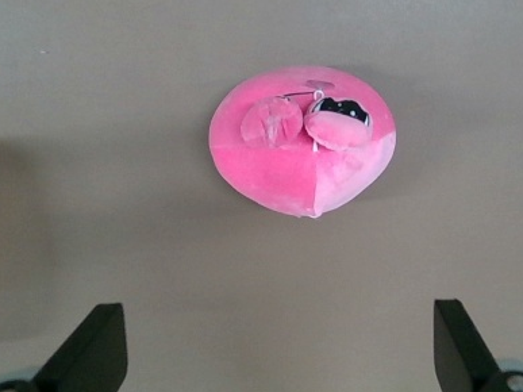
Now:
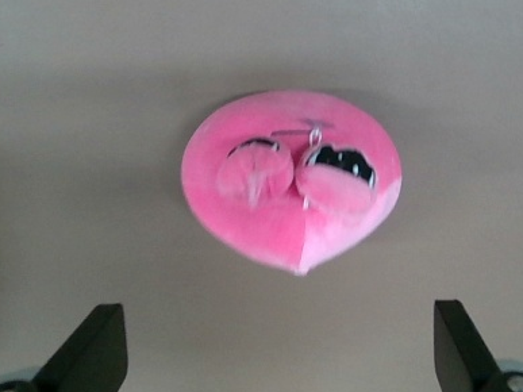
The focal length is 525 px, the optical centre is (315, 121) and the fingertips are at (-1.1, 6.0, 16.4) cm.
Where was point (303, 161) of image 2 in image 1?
[309, 110]
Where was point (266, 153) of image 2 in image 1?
[279, 102]
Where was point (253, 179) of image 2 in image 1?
[270, 121]
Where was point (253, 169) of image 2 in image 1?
[270, 114]
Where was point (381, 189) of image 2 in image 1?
[378, 136]
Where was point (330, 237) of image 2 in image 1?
[337, 177]
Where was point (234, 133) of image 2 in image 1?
[252, 98]
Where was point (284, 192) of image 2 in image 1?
[296, 136]
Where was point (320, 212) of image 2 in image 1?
[327, 153]
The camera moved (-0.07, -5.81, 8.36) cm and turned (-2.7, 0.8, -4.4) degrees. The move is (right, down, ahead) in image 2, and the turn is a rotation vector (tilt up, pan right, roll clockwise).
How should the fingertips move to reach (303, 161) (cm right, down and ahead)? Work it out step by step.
In image 1: (309, 110)
Lens distortion: small
With the camera's turn undone = (309, 110) rotated by (2.7, -0.8, 4.4) degrees = (303, 85)
Shift in y = 85 − 161 = -76 px
Pixels from centre = 85 − 121 = -36 px
Depth = (focal length × move down − pixels from centre × move ahead) / shift = (525 × (-5.81) − (-36) × 8.36) / (-76) = (-3050.25 − (-300.96)) / (-76) = -2749.29 / (-76) = 36.2 cm
Right of the camera = (x − centre x) × depth / focal length = (303 − 315) × 36.2 / 525 = -0.8 cm
Down from the camera = (y − centre y) × depth / focal length = (161 − 121) × 36.2 / 525 = 2.8 cm
From the fingertips = (right, down, depth) − fingertips = (-0.8, 2.8, 36.2) − (-1.1, 6.0, 16.4) = (0.3, -3.2, 19.8) cm
Between the fingers? no
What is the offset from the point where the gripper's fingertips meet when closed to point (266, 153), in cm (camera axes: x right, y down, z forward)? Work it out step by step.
In image 1: (279, 102)
Lens distortion: small
With the camera's turn undone = (279, 102) rotated by (2.7, -0.8, 4.4) degrees = (274, 74)
Shift in y = 74 − 153 = -79 px
Pixels from centre = 74 − 121 = -47 px
Depth = (focal length × move down − pixels from centre × move ahead) / shift = (525 × (-5.81) − (-47) × 8.36) / (-79) = (-3050.25 − (-392.92)) / (-79) = -2657.33 / (-79) = 33.6 cm
Right of the camera = (x − centre x) × depth / focal length = (266 − 315) × 33.6 / 525 = -3.1 cm
Down from the camera = (y − centre y) × depth / focal length = (153 − 121) × 33.6 / 525 = 2.0 cm
From the fingertips = (right, down, depth) − fingertips = (-3.1, 2.0, 33.6) − (-1.1, 6.0, 16.4) = (-2.0, -4.0, 17.2) cm
Between the fingers? no
